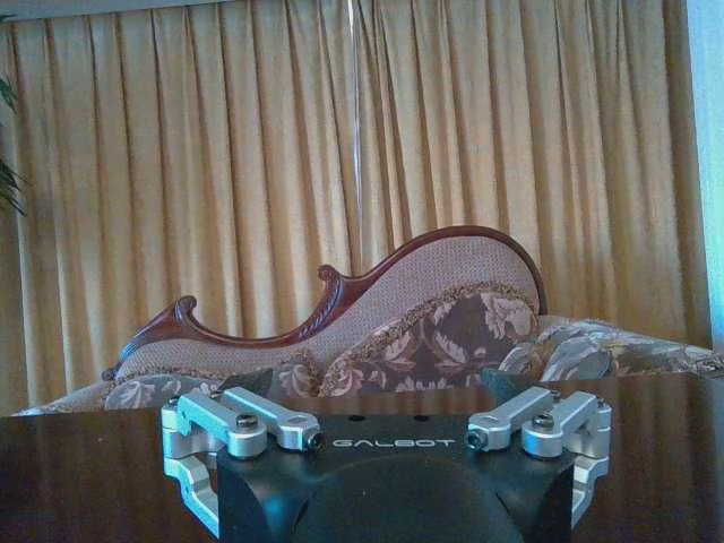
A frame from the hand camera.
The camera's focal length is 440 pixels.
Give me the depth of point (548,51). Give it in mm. 2206
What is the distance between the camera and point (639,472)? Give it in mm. 298
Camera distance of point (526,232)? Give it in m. 2.200
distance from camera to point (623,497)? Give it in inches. 10.7
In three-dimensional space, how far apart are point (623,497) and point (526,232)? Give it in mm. 2075
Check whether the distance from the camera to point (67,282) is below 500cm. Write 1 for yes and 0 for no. 1
